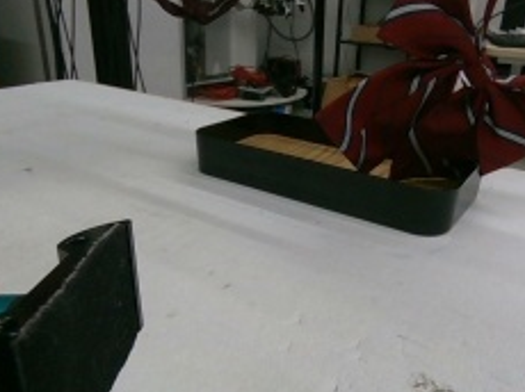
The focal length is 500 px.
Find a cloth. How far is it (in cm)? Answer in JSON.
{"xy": [441, 117], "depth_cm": 30.0}
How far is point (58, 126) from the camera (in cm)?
48.5
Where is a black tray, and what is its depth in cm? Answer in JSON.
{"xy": [407, 208], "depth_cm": 29.3}
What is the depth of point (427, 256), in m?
0.27
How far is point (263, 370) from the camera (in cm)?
19.0
